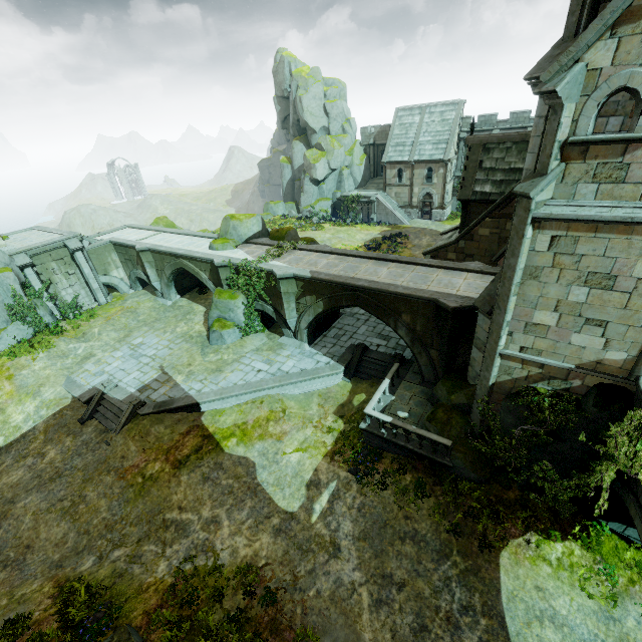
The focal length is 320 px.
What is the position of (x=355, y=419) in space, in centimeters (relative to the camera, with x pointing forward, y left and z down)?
(1600, -173, 493)

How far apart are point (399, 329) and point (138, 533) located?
46.6 ft

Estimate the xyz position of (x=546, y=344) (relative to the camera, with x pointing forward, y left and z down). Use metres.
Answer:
(9.97, -6.99, 0.73)

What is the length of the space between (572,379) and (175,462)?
1627 cm

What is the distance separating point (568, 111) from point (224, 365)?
60.0 feet

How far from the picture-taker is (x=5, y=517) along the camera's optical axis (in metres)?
13.7

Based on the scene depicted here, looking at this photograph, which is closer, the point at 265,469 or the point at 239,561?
the point at 239,561

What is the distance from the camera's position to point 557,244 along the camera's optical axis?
855 centimetres

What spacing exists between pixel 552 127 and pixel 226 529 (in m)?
16.5

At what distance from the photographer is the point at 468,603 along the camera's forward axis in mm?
9922

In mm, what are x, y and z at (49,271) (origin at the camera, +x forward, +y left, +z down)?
(24766, 20935, -3831)

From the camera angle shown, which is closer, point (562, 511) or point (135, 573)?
point (562, 511)

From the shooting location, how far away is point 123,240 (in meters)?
27.3

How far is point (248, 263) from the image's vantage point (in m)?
19.3

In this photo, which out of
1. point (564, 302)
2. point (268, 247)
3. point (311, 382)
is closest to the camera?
point (564, 302)

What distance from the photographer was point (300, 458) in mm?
14852

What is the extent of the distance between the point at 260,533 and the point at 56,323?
23388mm

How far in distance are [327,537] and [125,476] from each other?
9616 mm

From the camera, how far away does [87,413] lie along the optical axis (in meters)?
17.9

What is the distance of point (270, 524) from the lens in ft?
41.6

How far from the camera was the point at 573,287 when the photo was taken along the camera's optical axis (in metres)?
8.84

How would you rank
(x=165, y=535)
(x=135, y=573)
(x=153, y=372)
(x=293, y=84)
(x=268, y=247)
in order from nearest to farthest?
(x=135, y=573) < (x=165, y=535) < (x=153, y=372) < (x=268, y=247) < (x=293, y=84)
